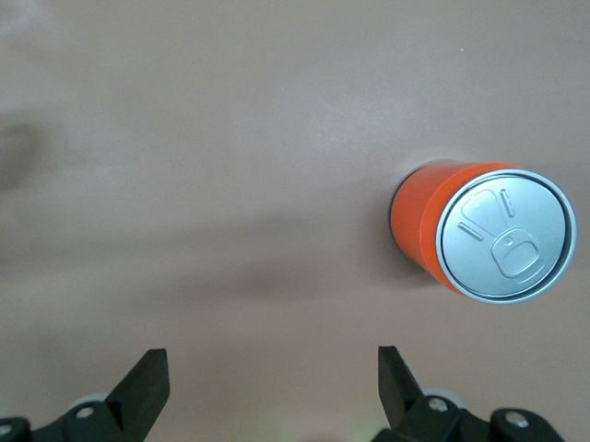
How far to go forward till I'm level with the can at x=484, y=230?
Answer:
~26.1 centimeters.
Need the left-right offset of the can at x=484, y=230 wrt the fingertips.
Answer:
Right: 23.6 centimeters.
